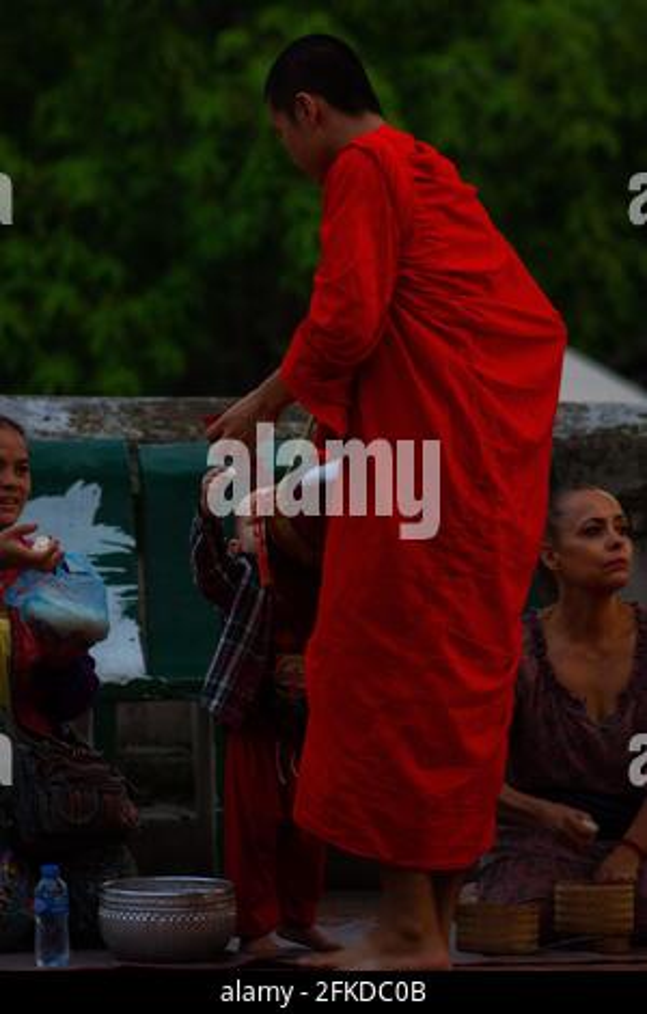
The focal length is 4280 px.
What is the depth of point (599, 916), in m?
7.91
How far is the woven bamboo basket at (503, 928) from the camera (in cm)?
787.9
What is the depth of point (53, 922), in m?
7.81
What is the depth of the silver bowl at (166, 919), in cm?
765.7
